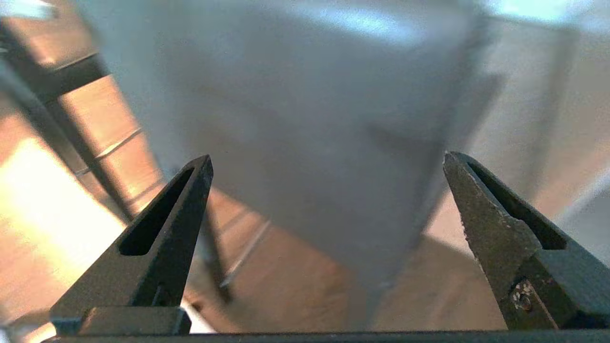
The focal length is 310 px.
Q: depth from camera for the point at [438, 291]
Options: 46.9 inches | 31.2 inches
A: 31.2 inches
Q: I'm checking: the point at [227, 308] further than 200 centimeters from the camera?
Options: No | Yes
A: No
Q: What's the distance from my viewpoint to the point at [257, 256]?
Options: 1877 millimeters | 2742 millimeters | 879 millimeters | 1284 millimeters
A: 879 millimeters
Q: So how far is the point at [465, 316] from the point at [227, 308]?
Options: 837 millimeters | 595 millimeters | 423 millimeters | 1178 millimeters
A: 595 millimeters
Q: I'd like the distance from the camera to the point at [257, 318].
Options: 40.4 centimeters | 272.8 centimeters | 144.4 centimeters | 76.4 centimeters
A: 76.4 centimeters
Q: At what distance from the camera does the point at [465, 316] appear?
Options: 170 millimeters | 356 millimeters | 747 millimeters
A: 747 millimeters
